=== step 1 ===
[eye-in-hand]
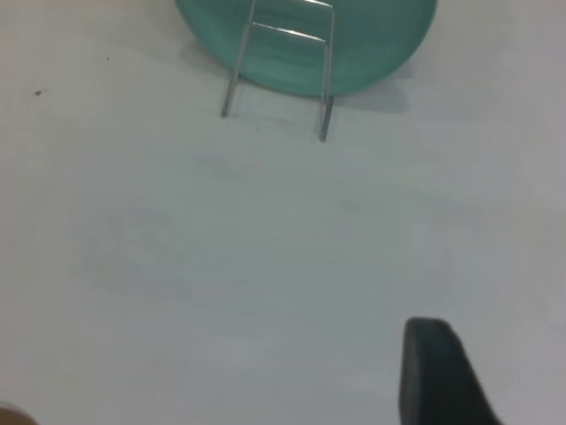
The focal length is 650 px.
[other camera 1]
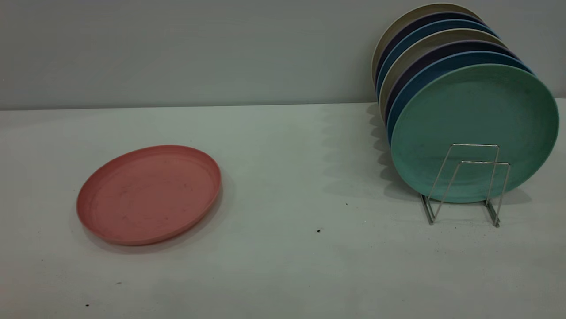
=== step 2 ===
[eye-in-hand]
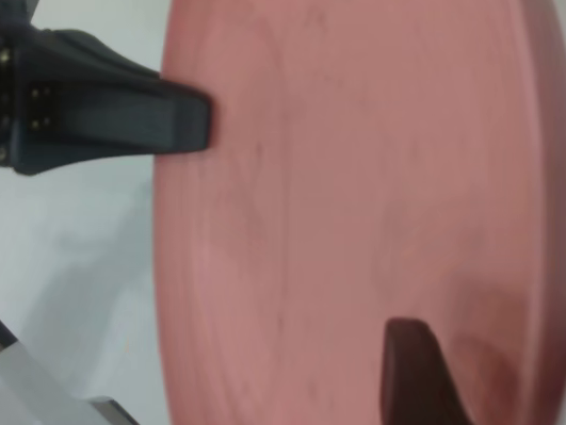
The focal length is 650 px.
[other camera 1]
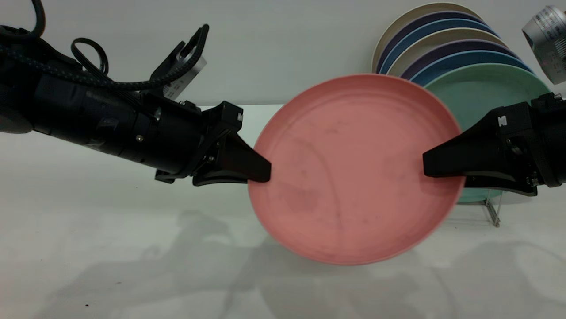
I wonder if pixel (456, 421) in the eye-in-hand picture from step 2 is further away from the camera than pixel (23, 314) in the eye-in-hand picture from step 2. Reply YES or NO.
NO
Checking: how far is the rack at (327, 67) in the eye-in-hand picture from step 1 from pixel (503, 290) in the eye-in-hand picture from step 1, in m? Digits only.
0.220
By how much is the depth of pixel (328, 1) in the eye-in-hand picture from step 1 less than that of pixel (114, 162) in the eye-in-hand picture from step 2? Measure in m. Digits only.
0.098
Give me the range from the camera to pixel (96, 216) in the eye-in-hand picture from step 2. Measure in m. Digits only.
0.590
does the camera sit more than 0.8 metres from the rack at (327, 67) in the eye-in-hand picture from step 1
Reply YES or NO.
NO
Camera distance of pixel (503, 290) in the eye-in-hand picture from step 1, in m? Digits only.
0.481
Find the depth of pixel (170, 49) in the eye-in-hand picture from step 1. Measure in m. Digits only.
0.568
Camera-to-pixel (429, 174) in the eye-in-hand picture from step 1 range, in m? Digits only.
0.528
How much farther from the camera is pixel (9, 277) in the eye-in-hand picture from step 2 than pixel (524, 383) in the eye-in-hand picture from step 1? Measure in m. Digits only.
0.228
